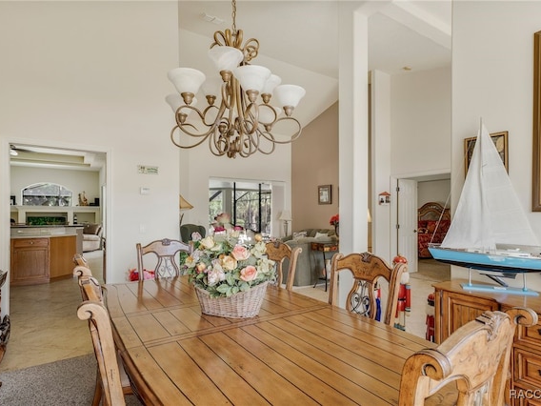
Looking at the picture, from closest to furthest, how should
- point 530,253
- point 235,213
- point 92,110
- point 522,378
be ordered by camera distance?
point 522,378 → point 530,253 → point 92,110 → point 235,213

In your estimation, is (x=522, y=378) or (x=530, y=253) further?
(x=530, y=253)

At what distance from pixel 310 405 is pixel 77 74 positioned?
170 inches

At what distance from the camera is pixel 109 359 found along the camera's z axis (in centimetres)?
99

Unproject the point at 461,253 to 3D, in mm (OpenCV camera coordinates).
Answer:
(1327, 354, 2167)

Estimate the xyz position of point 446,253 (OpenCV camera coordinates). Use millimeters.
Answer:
(1281, 364, 2275)

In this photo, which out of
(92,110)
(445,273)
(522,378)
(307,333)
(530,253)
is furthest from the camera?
(445,273)

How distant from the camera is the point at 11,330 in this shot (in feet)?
11.4

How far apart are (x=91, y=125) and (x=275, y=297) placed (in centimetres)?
328

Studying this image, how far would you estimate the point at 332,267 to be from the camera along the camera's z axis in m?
1.94

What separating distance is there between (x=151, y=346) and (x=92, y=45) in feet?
13.0

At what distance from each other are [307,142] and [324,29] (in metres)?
3.78

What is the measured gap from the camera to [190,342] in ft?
4.25

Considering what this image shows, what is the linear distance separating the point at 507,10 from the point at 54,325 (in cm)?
510

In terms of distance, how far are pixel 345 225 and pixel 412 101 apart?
13.3 ft

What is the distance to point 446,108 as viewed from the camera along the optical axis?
562 cm

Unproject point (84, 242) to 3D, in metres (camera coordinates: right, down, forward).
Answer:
(-5.57, 1.18, 9.53)

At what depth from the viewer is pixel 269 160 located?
8642mm

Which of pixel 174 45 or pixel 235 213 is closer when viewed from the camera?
pixel 174 45

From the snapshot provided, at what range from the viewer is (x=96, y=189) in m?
11.2

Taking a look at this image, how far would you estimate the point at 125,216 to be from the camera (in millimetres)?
4038

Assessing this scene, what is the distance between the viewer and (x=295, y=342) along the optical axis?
1.30 meters

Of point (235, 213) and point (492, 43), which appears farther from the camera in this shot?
point (235, 213)
